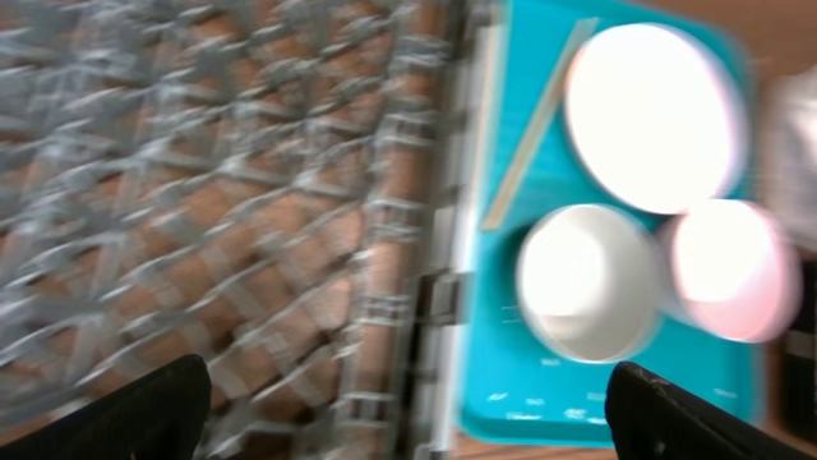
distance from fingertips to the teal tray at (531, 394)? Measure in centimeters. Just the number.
28.0
